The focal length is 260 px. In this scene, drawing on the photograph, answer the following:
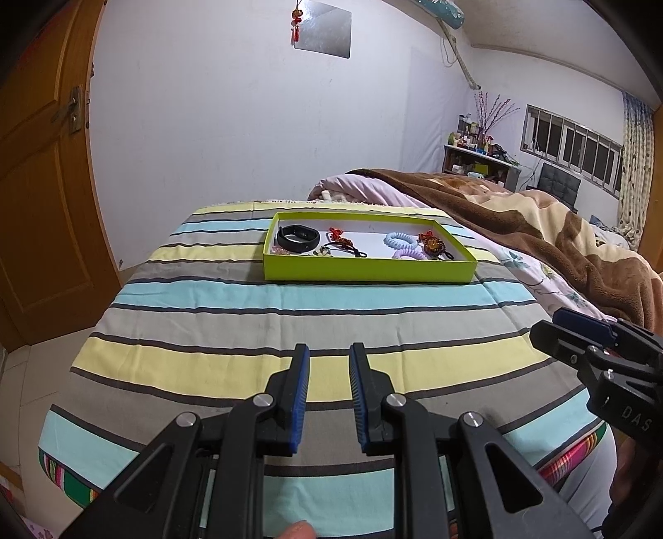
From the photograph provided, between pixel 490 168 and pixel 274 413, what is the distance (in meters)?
2.71

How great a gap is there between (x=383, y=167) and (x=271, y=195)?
0.92 metres

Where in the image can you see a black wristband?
[298, 239]

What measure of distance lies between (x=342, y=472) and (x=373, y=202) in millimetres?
709

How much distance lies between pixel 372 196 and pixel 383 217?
1.133 feet

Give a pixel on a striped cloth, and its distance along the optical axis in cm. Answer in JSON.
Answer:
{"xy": [257, 331], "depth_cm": 22.6}

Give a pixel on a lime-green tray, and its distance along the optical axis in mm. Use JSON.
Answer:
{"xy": [369, 269], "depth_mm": 290}

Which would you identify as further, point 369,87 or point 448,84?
point 448,84

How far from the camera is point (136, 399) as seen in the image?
14.6 cm

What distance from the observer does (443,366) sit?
20.3 cm

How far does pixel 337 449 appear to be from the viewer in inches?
5.57

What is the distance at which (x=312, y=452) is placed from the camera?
0.14 metres

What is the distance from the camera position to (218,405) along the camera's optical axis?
160 mm

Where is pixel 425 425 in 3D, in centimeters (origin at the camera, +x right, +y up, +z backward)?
(3.0, -4.2, -6.5)

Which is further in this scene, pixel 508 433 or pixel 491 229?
pixel 491 229

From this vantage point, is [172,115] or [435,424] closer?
[435,424]

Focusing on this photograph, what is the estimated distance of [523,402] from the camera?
0.16m

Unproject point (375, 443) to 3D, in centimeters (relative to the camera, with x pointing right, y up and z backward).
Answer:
(1.4, -4.8, -6.6)

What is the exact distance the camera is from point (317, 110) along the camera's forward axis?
4.040 feet

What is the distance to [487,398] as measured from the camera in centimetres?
17.1
